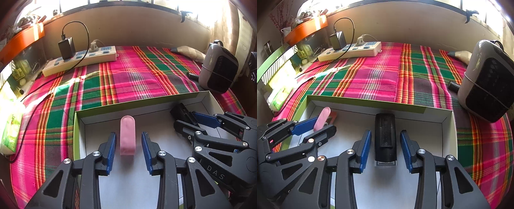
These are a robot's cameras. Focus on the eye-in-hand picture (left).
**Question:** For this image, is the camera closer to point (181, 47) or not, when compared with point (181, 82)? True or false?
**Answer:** False.

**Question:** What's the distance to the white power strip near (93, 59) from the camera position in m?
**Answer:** 0.242 m.

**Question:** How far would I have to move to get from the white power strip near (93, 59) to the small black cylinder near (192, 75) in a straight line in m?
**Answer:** 0.286 m.

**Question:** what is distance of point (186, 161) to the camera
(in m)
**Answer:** 0.064 m.

